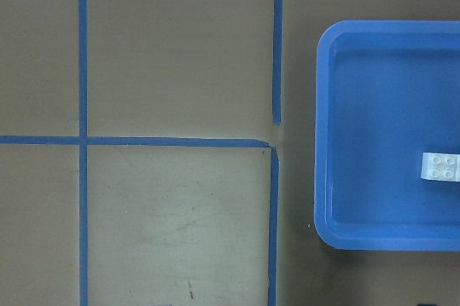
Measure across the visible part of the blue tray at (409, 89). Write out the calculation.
Physical size ≈ 26.6 cm
Edges: (425, 21), (425, 250)
Size in pixels = 250 - 21 = 229 px
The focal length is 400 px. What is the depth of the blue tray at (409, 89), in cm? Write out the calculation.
Distance = focal length · physical size / size in pixels = 400 · 26.6 / 229 = 46.5 cm
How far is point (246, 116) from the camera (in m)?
0.498
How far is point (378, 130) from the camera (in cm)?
49.3
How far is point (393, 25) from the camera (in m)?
0.454
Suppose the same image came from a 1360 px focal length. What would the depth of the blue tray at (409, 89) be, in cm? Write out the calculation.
Distance = focal length · physical size / size in pixels = 1360 · 26.6 / 229 = 158.0 cm
